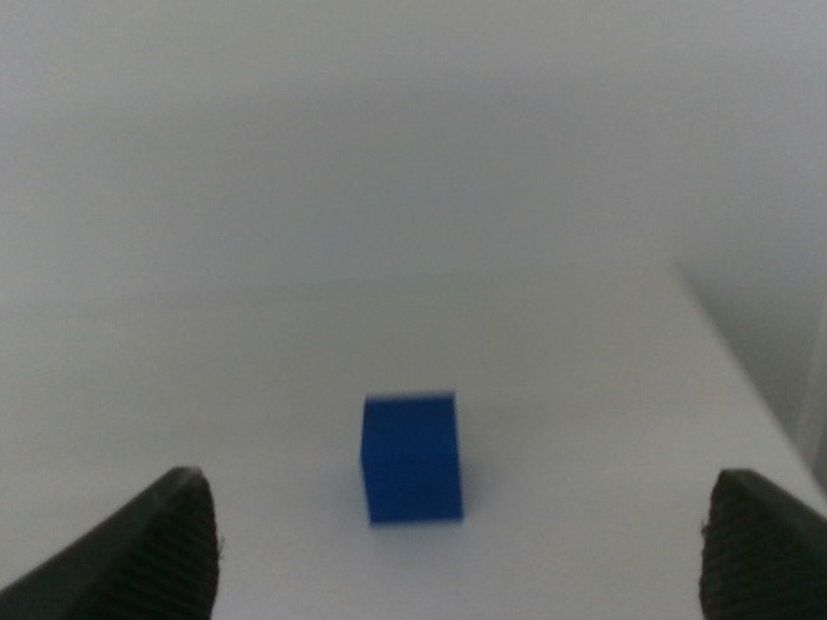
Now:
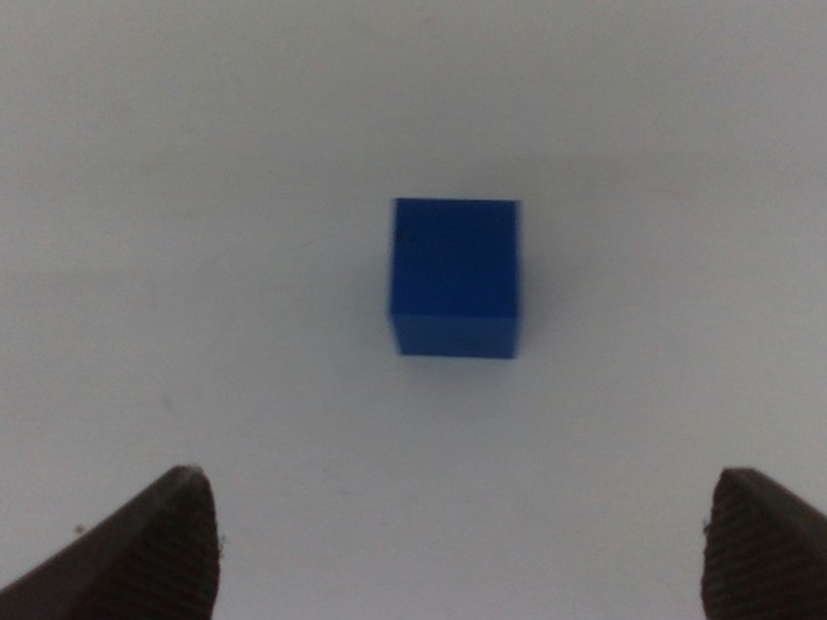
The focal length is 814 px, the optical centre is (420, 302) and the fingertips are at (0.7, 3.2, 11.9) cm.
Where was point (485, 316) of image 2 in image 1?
[437, 463]
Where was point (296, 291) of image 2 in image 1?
[284, 493]
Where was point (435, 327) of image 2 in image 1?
[397, 479]
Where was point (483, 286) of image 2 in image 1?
[433, 446]
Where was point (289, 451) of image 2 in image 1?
[274, 600]
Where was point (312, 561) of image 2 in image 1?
out of view
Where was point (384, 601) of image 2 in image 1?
out of view
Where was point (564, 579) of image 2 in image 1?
out of view
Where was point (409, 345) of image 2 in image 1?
[378, 509]
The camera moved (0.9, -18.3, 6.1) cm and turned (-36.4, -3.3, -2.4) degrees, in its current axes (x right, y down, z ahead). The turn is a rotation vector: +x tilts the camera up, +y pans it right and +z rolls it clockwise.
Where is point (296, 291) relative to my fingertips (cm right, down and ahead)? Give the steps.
Same point in image 1: (284, 493)
Lens distortion: small
With the camera's turn undone = (284, 493) rotated by (36.4, 3.3, 2.4) degrees = (330, -52)
Parallax in y = -52 − 291 = -343 px
Pixels from centre = -52 − 302 = -354 px
Depth = (focal length × move down − pixels from centre × move ahead) / parallax = (814 × (-18.3) − (-354) × 6.1) / (-343) = (-14896.2 − (-2159.4)) / (-343) = -12736.8 / (-343) = 37.1 cm
Right of the camera = (x − centre x) × depth / focal length = (296 − 420) × 37.1 / 814 = -5.7 cm
Down from the camera = (y − centre y) × depth / focal length = (291 − 302) × 37.1 / 814 = -0.5 cm
From the fingertips = (right, down, depth) − fingertips = (-5.7, -0.5, 37.1) − (0.7, 3.2, 11.9) = (-6.4, -3.7, 25.2) cm
Between the fingers? no
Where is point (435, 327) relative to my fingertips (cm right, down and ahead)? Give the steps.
Same point in image 1: (397, 479)
Lens distortion: small
With the camera's turn undone = (397, 479) rotated by (36.4, 3.3, 2.4) degrees = (449, -63)
Parallax in y = -63 − 327 = -390 px
Pixels from centre = -63 − 302 = -365 px
Depth = (focal length × move down − pixels from centre × move ahead) / parallax = (814 × (-18.3) − (-365) × 6.1) / (-390) = (-14896.2 − (-2226.5)) / (-390) = -12669.7 / (-390) = 32.5 cm
Right of the camera = (x − centre x) × depth / focal length = (435 − 420) × 32.5 / 814 = 0.6 cm
Down from the camera = (y − centre y) × depth / focal length = (327 − 302) × 32.5 / 814 = 1.0 cm
From the fingertips = (right, down, depth) − fingertips = (0.6, 1.0, 32.5) − (0.7, 3.2, 11.9) = (-0.1, -2.2, 20.6) cm
Between the fingers? no
